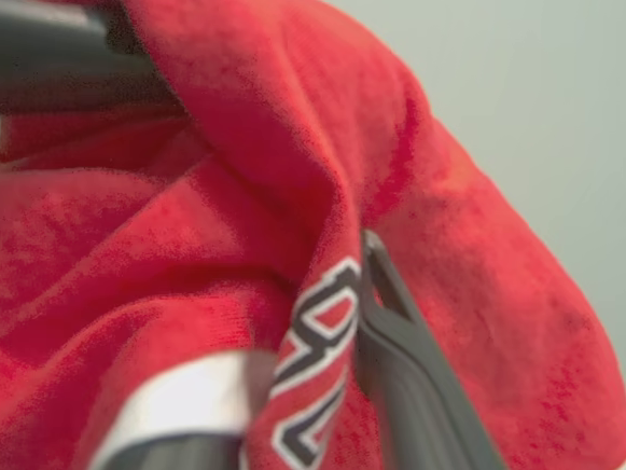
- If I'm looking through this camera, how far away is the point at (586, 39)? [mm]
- Depth: 514 millimeters.
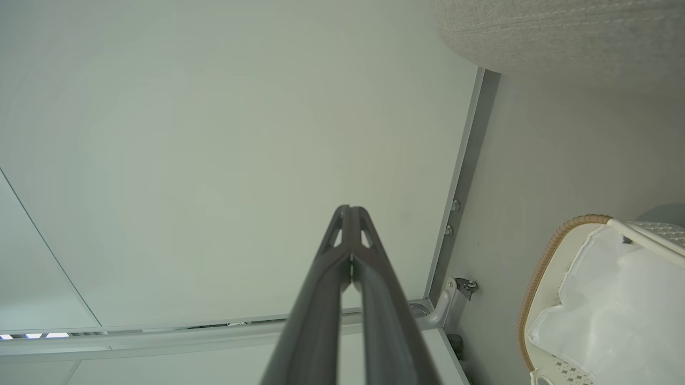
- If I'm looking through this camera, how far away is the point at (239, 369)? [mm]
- Depth: 820 millimeters.
